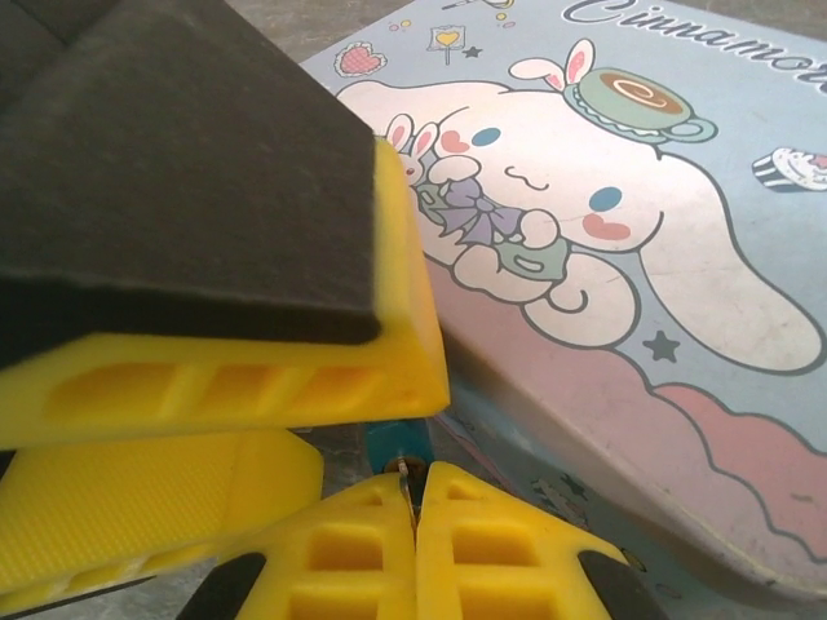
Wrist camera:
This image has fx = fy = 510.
Q: Lateral shift needed to align the end effector with the key @ (403, 466)?
A: 0.3cm to the left
Q: vertical offset of the key @ (403, 466) from the tool axis in the tool frame?
A: 0.7cm up
Q: What depth does the camera see the key @ (403, 466) at?
A: 9.1cm
